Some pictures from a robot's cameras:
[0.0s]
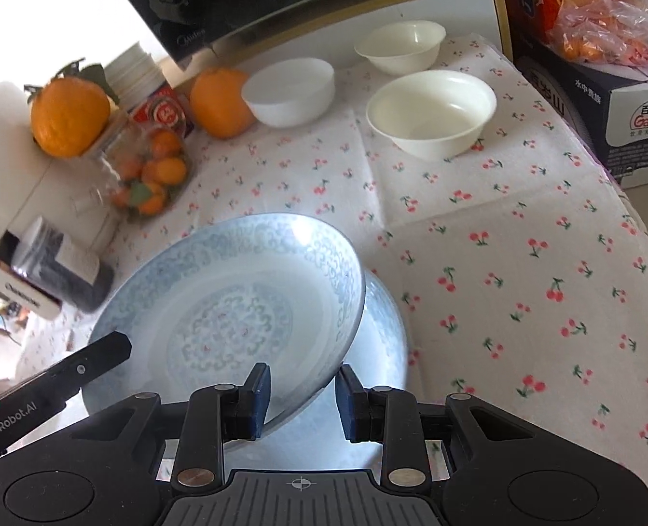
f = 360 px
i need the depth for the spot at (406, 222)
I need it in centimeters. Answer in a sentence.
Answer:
That's 27.3 cm.
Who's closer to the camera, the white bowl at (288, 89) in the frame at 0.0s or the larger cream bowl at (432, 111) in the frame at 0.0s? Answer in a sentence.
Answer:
The larger cream bowl is nearer.
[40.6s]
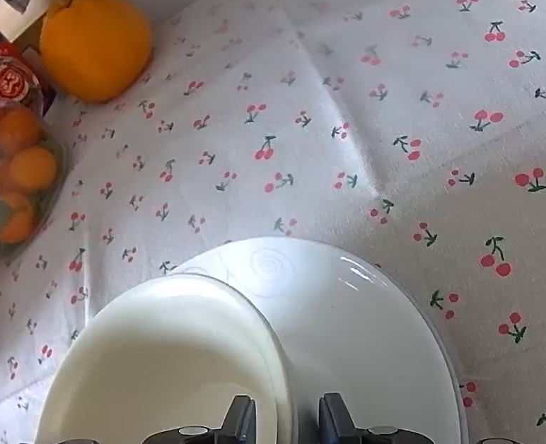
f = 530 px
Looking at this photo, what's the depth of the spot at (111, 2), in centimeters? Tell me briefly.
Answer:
Somewhere near 39.6 cm.
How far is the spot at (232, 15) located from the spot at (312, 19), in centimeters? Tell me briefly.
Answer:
roughly 8.8 cm
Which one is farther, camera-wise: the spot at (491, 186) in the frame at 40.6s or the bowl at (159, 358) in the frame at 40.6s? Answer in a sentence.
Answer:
The spot at (491, 186) in the frame at 40.6s is more distant.
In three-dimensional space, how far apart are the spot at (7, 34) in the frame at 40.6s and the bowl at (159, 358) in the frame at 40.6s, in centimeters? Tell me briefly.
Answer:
About 42.5 cm, straight-line.
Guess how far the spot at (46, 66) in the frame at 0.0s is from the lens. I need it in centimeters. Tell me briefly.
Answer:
45.6 cm from the camera.
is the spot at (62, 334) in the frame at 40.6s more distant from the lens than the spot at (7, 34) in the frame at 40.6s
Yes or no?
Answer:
No
